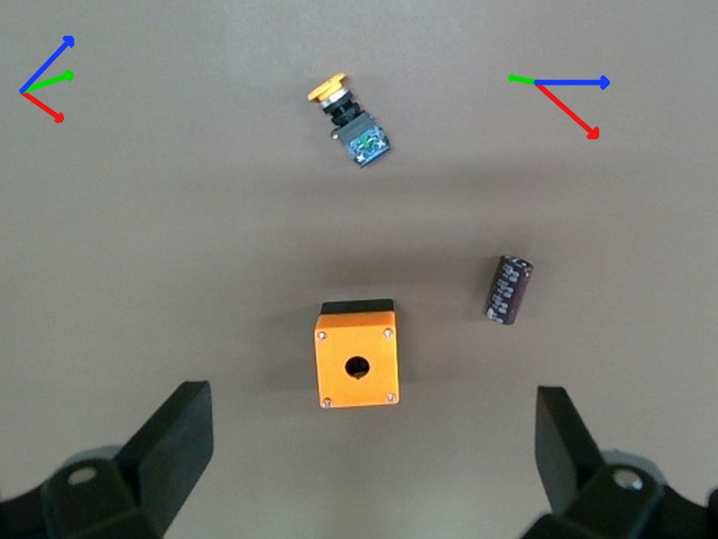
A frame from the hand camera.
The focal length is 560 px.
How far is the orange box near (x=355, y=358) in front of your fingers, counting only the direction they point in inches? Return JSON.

{"value_in": 13.3}

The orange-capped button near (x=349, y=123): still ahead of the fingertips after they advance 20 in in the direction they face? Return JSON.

{"value": false}

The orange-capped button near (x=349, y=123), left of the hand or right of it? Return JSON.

{"value": "left"}

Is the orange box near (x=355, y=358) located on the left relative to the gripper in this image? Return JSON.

{"value": true}

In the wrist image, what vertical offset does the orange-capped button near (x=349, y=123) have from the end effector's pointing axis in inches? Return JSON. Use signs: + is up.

{"up_in": 3.4}

